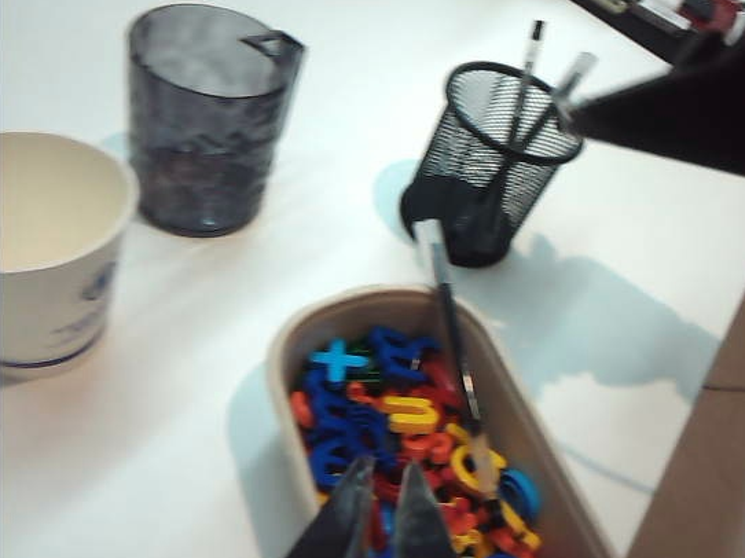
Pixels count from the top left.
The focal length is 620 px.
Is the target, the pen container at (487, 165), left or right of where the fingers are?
Right.

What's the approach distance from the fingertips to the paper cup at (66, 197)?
0.175 metres.

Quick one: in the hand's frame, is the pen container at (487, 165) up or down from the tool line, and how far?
0.053 metres down.

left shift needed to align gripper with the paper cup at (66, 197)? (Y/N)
Y.

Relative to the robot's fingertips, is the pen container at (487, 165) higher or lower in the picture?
Higher.

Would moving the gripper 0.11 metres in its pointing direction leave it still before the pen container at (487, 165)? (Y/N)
Y.

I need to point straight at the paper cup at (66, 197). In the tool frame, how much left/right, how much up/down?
0.153 metres left, 0.034 metres down.

